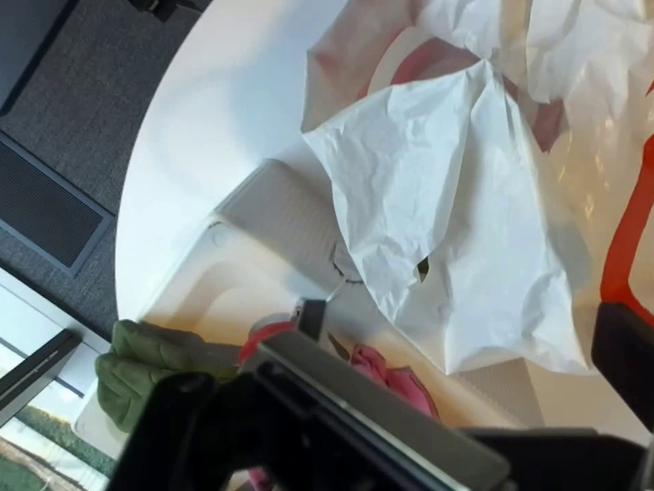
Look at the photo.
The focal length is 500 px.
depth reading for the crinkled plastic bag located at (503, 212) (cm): 26.7
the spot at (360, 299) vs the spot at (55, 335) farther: spot at (55, 335)
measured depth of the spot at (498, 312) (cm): 28.7
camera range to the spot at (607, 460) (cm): 8.3
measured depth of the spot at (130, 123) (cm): 132.4
